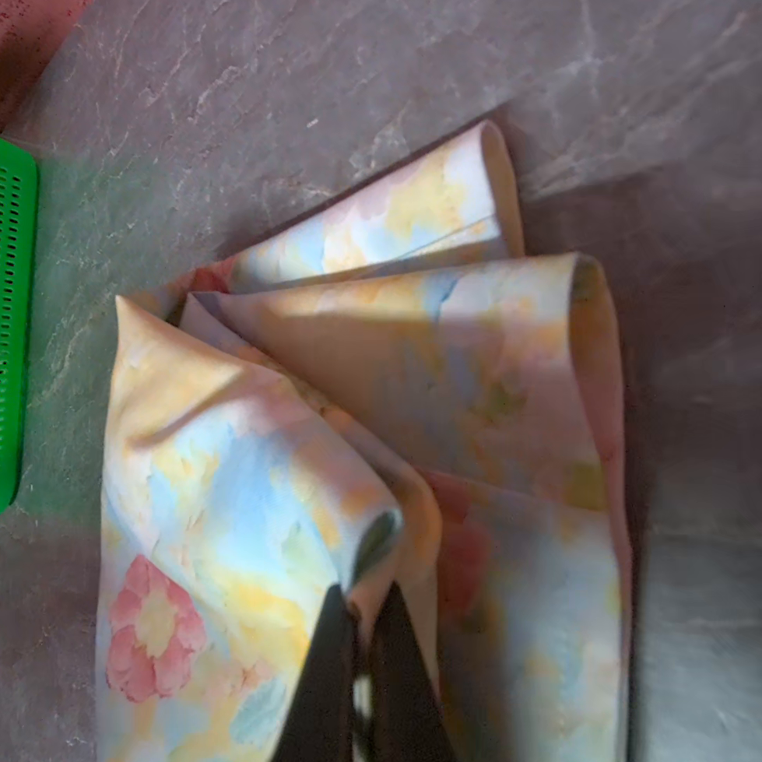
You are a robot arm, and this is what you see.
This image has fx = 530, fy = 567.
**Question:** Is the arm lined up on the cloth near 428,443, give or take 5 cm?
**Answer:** yes

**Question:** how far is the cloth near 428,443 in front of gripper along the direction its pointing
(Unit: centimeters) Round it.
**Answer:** 5 cm

